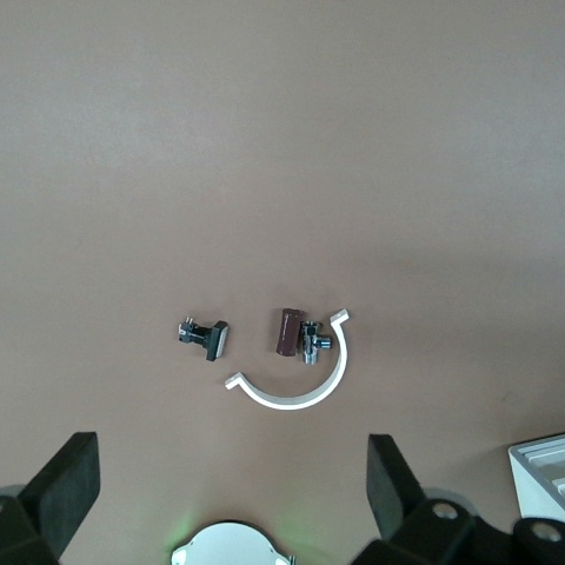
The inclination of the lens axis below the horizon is 78 deg.
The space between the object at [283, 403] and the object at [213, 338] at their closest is 3.6 centimetres.
